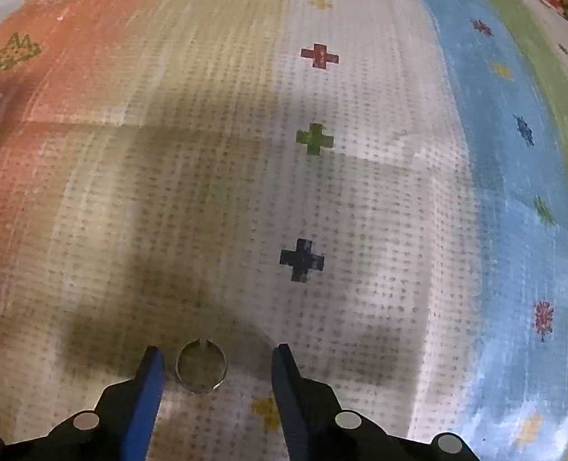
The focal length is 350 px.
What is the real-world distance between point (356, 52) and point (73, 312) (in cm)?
19.1

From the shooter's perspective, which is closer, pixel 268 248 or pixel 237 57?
pixel 268 248

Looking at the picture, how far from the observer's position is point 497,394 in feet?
0.401

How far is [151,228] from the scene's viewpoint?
126mm

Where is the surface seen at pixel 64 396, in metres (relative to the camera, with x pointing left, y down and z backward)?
(0.079, 0.060, -0.097)

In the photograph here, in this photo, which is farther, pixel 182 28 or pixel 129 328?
pixel 182 28

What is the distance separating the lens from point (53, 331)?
105 mm

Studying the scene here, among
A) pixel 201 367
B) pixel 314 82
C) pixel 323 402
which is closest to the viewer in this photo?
pixel 323 402

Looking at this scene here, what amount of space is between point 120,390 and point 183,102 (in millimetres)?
125

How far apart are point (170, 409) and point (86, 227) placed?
0.078m

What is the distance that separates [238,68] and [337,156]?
0.068m

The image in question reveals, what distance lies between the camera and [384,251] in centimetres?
13.4

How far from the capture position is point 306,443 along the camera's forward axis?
0.068 metres

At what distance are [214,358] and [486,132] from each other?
0.614ft

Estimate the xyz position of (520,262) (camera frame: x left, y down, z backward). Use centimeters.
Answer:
(-12.2, 1.1, -14.6)

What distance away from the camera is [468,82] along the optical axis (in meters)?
0.187

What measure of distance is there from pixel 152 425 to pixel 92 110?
142 mm

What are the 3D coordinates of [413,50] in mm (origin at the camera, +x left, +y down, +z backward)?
(-85, -115, -187)

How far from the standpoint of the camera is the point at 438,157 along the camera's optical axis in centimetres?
15.6

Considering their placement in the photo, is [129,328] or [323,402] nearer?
[323,402]

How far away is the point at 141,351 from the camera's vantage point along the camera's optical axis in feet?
0.359

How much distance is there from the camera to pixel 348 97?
161 millimetres

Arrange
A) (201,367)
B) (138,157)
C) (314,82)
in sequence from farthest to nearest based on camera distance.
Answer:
(314,82), (138,157), (201,367)
